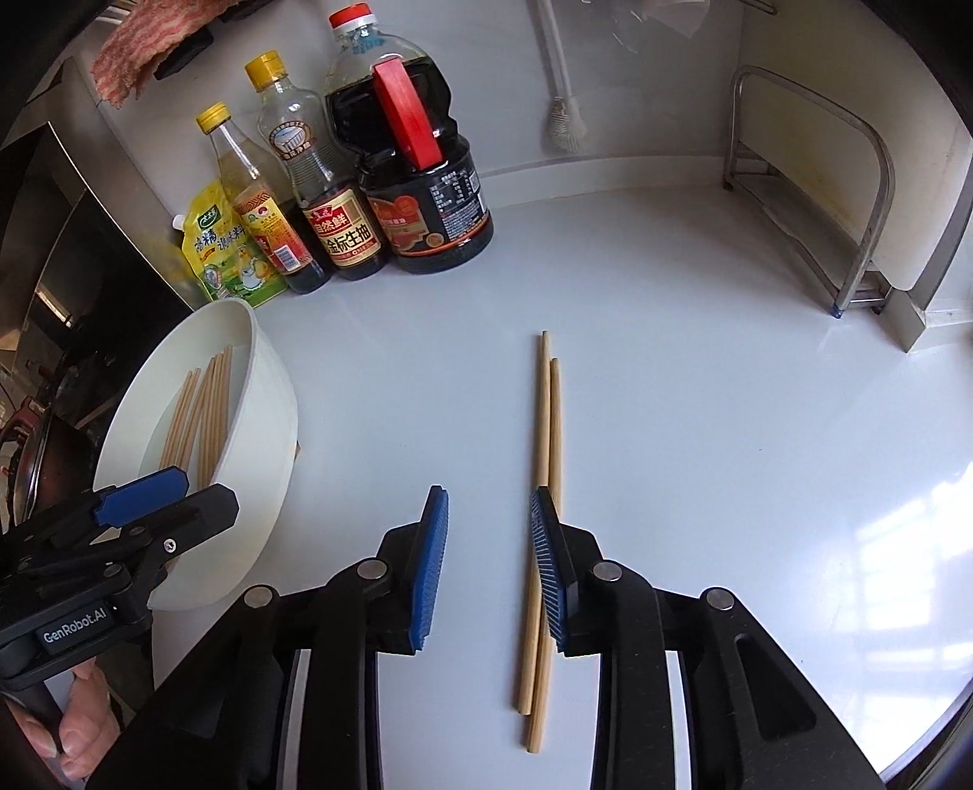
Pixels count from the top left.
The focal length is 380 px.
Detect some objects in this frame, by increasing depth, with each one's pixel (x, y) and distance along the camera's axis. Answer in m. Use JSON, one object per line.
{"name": "wooden chopstick", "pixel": [537, 721], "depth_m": 0.139}
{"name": "wooden chopstick", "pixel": [533, 615], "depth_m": 0.169}
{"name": "large dark sauce bottle", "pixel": [388, 103], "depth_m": 0.186}
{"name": "white plastic bowl", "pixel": [256, 462], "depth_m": 0.198}
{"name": "glass soy sauce bottle", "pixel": [292, 120], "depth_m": 0.199}
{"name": "glass soy sauce bottle", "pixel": [249, 191], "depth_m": 0.249}
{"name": "wooden chopstick", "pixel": [186, 443], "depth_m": 0.266}
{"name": "wooden chopstick", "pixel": [174, 434], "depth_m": 0.280}
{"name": "yellow seasoning pouch", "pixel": [217, 245], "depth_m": 0.337}

